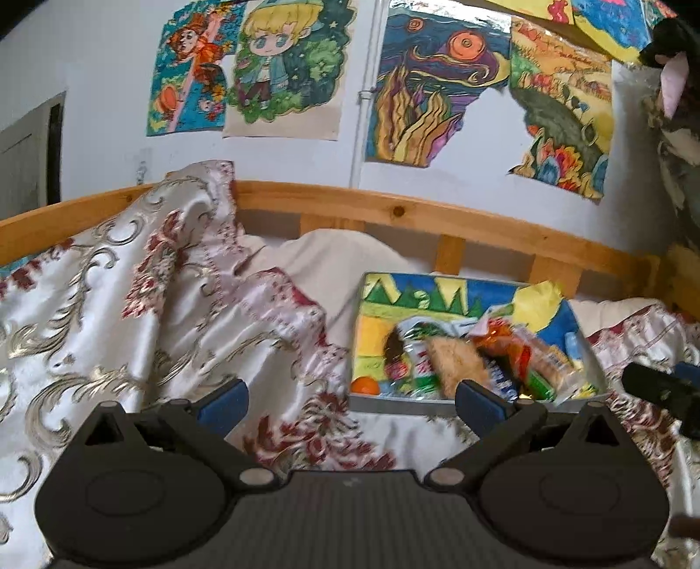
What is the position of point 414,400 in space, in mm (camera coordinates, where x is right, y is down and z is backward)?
(67, 103, -333)

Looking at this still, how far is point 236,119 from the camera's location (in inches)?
22.93

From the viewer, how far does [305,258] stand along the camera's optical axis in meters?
0.50

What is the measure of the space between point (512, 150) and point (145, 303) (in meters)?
0.66

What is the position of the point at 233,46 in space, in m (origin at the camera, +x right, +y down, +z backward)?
(-0.262, -0.569, -0.513)

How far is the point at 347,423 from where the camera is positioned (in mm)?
331

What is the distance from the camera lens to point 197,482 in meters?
0.05

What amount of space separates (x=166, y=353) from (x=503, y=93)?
718mm

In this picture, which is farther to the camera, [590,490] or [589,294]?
[589,294]

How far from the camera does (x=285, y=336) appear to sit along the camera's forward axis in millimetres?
367

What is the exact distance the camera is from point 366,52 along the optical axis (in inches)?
19.58

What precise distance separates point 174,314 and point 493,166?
60.6 cm

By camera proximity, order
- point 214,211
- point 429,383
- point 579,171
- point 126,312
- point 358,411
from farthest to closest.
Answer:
point 579,171, point 214,211, point 429,383, point 358,411, point 126,312

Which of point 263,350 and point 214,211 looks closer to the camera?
point 263,350

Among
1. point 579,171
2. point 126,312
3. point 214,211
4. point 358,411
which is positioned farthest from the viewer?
point 579,171

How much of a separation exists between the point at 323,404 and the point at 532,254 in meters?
0.47

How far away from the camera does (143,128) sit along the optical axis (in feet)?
2.00

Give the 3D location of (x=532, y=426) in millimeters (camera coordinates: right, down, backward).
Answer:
(50, 34, -75)

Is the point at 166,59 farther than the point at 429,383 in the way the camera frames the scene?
Yes

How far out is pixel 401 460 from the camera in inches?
11.28

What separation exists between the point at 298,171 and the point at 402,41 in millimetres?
351

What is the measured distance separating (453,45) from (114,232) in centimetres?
66.9

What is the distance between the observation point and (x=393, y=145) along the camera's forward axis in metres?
0.57
